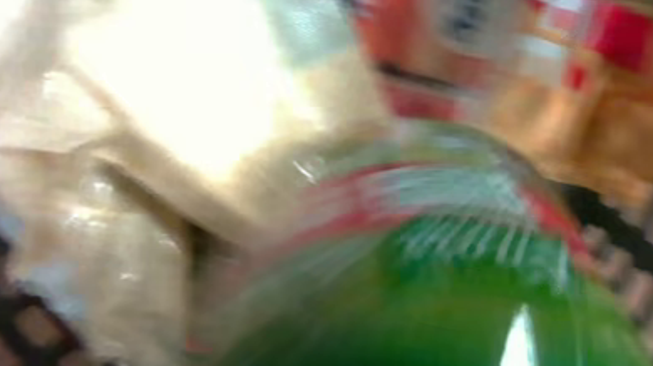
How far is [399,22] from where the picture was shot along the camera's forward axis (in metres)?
0.167

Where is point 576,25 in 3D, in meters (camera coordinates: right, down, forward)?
(0.080, -0.051, 0.166)

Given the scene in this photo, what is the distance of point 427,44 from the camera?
170 millimetres

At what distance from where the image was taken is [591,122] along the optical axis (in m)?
0.182

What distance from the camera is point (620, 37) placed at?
0.548ft

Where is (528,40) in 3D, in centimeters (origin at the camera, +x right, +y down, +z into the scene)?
(6.5, -4.6, 16.8)

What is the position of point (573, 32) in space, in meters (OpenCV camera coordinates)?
(0.079, -0.049, 0.166)

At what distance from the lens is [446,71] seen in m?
0.173

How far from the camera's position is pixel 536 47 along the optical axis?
169 millimetres

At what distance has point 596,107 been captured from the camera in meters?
0.180

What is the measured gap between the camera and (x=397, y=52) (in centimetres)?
17.1

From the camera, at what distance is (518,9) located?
164mm
